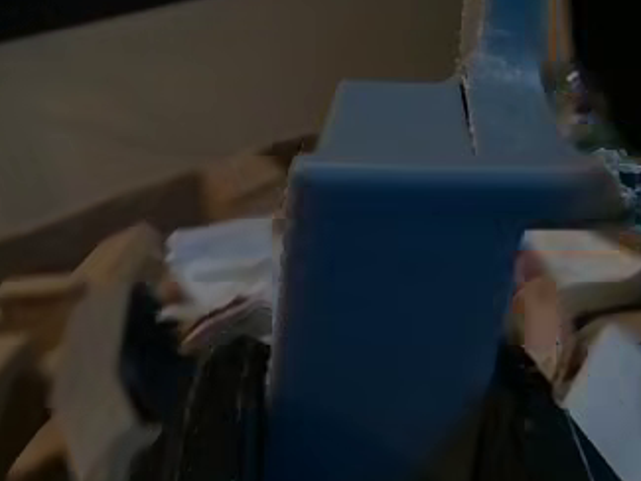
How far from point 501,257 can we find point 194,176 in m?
0.395

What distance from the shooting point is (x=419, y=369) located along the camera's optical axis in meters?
0.085

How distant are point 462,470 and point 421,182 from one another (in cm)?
3.2

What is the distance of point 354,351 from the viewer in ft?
0.277

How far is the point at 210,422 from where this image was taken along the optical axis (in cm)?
8.2

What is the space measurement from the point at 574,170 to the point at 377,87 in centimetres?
3.5

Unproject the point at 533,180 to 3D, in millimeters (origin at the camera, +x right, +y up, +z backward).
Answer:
(21, 6, -80)

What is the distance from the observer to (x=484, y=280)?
0.082 m

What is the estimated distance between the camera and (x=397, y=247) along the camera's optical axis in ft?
0.266

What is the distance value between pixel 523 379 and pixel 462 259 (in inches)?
0.67

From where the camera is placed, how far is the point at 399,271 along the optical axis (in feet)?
0.268

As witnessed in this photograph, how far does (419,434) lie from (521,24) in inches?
2.19

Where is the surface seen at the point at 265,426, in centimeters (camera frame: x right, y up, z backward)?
(-0.6, -2.0, -8.8)

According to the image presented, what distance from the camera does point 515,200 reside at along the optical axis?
0.262 feet

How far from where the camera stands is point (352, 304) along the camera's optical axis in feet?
0.272

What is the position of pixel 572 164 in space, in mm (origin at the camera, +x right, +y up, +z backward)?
(25, 8, -81)

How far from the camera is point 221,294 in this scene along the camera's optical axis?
0.289 m
